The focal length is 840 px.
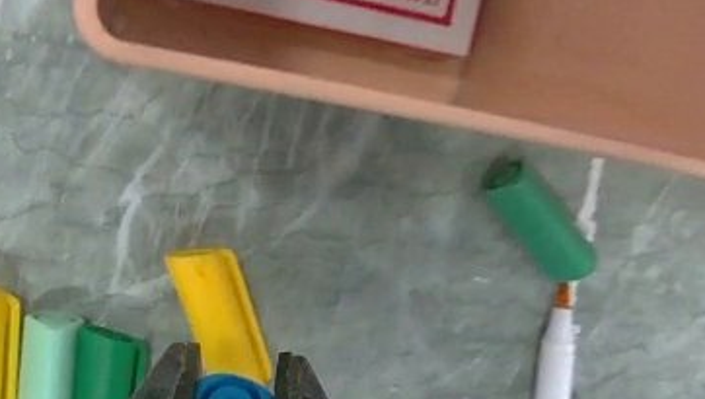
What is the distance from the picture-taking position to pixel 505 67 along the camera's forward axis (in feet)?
0.55

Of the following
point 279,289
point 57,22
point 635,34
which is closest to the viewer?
point 635,34

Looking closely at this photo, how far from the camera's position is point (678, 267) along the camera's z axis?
0.720 ft

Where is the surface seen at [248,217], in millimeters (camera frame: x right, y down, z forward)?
(-23, 4, 184)

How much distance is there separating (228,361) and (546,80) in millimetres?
85

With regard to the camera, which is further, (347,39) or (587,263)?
(587,263)

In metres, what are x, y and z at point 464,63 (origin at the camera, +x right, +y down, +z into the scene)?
(0.023, -0.028, 0.181)

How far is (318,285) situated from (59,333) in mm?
58

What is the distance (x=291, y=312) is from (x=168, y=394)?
0.255 feet

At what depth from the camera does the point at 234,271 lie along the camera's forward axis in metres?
0.18

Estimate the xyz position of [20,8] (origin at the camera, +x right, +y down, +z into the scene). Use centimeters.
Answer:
(-6.6, -3.8, 16.4)

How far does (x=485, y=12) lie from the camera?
181mm

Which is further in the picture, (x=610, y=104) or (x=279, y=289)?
(x=279, y=289)

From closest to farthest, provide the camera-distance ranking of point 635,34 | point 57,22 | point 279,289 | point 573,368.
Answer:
1. point 635,34
2. point 57,22
3. point 279,289
4. point 573,368

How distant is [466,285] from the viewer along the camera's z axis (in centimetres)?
20.2

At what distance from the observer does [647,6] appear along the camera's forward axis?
0.435 ft

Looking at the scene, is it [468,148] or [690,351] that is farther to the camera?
[690,351]

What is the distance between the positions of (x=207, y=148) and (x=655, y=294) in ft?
0.39

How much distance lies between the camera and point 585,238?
7.90 inches

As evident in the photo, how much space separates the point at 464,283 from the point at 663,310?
5.6 centimetres

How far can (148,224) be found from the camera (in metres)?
0.18

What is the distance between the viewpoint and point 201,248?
18.2cm

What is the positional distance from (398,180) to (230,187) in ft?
0.13
